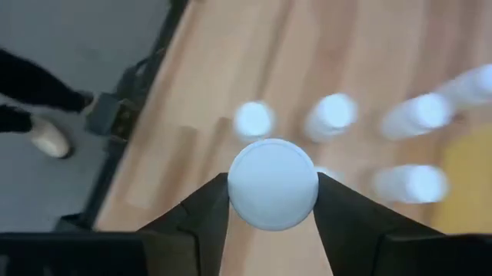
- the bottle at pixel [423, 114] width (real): 4cm
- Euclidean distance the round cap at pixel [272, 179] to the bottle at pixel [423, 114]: 22cm
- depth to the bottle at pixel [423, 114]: 24cm
